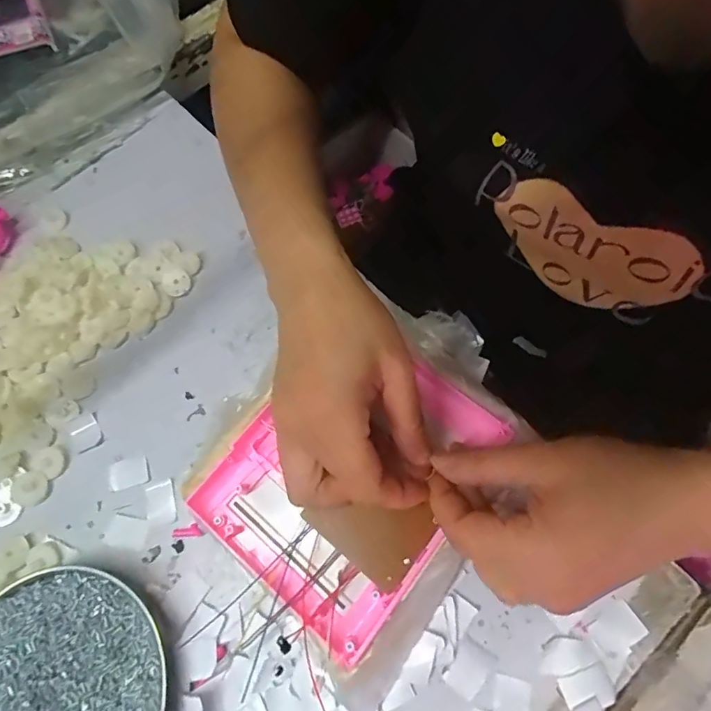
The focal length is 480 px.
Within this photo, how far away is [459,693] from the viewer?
29.3 cm

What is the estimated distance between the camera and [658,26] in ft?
0.644

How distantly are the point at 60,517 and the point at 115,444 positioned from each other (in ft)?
0.193

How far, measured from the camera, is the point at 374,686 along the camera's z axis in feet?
0.925

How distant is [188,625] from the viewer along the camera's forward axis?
30.5 centimetres

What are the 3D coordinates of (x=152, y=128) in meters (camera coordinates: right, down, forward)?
(-0.198, -0.222, 0.447)

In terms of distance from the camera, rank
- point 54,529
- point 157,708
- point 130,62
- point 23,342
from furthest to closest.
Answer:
point 130,62
point 23,342
point 54,529
point 157,708

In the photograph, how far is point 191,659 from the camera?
297 millimetres

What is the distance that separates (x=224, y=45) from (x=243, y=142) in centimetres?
9.0

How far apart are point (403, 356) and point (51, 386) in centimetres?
28.2

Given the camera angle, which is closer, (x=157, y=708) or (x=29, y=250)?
(x=157, y=708)

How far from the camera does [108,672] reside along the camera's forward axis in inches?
11.45

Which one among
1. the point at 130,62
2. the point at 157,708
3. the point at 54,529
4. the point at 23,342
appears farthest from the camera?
the point at 130,62

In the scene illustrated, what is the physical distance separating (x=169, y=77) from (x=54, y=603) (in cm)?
47.4

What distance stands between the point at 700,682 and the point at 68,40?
75.7 cm

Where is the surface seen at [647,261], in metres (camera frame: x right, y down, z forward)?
(0.142, -0.047, 0.238)

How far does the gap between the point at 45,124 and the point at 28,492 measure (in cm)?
33.2

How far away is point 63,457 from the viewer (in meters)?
0.344

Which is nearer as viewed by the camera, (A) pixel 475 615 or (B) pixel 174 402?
(A) pixel 475 615

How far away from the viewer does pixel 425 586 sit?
0.927 feet

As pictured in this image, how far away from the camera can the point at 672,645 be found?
29.2cm

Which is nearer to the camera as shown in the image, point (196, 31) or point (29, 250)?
point (29, 250)

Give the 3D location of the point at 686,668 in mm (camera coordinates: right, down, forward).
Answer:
(183, 172, 282)
